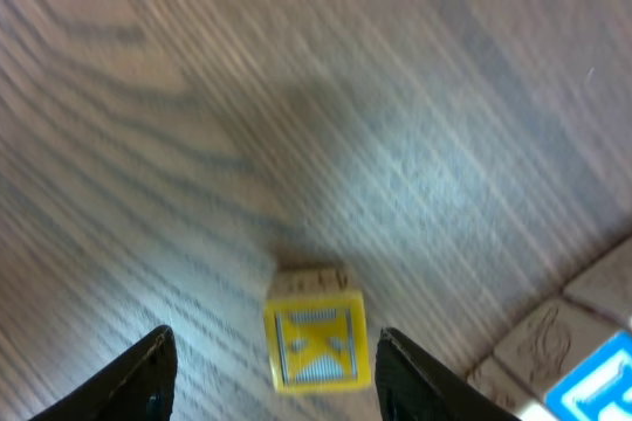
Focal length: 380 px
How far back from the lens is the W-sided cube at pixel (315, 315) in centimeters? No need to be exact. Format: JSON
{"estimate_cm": 11}
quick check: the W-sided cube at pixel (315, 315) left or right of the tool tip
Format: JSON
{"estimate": "right"}
